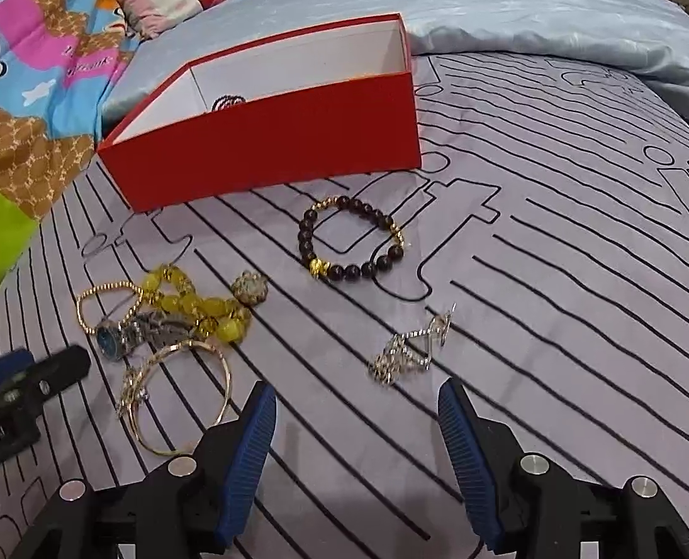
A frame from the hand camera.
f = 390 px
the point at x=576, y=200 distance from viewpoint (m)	0.193
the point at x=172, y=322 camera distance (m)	0.191
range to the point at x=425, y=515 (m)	0.118
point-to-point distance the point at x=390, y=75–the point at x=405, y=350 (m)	0.143
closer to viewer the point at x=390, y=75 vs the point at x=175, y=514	point at x=175, y=514
